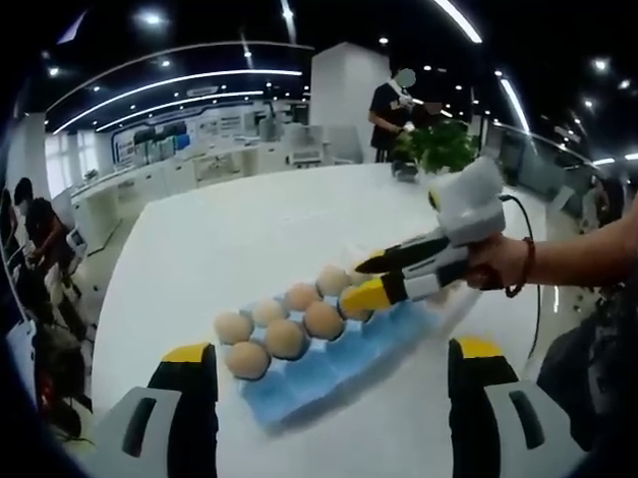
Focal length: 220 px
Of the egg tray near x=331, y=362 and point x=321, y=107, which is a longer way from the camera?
Point x=321, y=107.
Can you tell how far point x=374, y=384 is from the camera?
196 mm.
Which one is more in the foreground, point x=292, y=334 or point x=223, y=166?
Point x=292, y=334.
